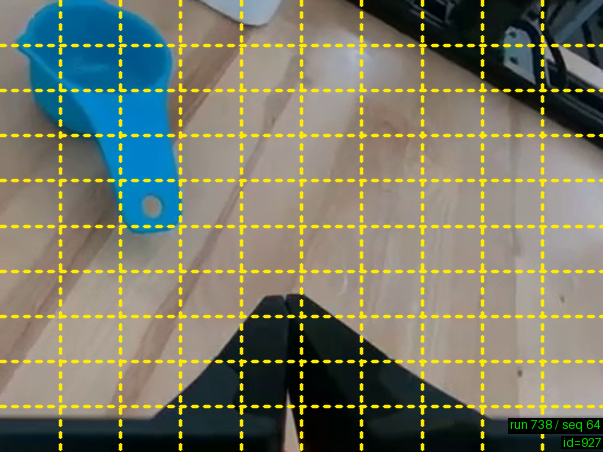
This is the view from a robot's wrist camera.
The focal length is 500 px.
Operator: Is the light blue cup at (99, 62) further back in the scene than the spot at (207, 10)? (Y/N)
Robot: N.
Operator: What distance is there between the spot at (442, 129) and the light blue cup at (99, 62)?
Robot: 10.4 in.
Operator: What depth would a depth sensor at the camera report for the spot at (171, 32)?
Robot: 13.0 in.
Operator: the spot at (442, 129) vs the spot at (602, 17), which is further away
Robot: The spot at (602, 17).
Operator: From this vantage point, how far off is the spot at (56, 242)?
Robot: 8.3 in.
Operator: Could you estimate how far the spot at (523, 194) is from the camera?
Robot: 16.0 in.
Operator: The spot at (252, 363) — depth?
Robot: 2.8 in.
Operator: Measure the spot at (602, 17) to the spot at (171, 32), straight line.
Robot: 154.8 in.
